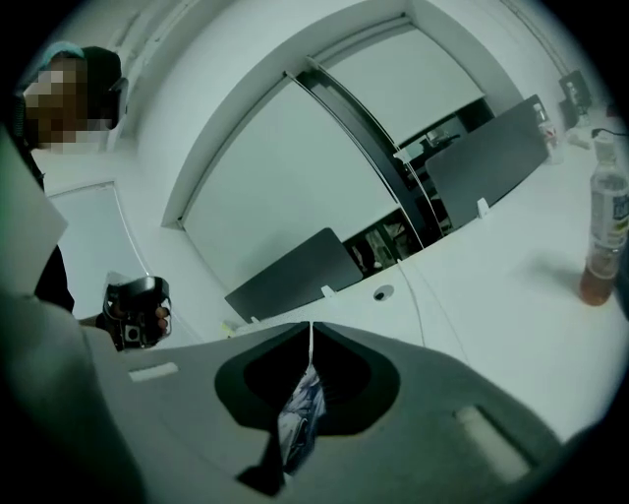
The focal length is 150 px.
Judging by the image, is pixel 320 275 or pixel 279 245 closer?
pixel 320 275

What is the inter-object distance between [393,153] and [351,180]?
24.2cm

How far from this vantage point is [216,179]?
2.430ft

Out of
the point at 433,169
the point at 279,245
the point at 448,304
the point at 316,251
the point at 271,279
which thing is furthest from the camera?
the point at 279,245

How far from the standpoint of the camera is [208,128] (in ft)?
1.700

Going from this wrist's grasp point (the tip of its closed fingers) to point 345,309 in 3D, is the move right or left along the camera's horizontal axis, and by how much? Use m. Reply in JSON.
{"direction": "right", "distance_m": 0.111}

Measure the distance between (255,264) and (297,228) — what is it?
0.373 meters

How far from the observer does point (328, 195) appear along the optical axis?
0.635 m

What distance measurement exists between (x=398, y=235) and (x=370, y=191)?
0.263 meters

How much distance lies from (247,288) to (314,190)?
600mm

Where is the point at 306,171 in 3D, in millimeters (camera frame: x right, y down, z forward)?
(-36, -355, 621)

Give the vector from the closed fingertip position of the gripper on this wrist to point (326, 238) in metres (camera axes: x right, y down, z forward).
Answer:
(0.051, -0.094, 0.402)

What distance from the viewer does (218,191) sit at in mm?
765

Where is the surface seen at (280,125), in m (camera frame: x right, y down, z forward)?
(-0.157, -0.586, 0.566)

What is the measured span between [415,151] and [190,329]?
64.07 inches

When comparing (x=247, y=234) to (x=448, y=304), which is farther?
(x=247, y=234)

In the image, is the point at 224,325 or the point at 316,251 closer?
the point at 316,251

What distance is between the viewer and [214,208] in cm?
81.2

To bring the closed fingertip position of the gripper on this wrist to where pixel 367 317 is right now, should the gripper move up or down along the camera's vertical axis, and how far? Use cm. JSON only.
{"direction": "down", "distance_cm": 13.1}

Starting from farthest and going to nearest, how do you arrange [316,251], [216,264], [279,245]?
1. [216,264]
2. [279,245]
3. [316,251]

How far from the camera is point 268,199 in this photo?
27.93 inches

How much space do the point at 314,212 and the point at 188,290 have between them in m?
1.017

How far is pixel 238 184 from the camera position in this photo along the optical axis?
72.0cm

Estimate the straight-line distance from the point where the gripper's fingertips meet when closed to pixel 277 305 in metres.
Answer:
0.681

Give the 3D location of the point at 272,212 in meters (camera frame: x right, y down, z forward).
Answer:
(-0.211, -0.196, 0.729)

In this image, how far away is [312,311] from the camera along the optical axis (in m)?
0.590

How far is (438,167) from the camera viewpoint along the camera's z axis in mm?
316
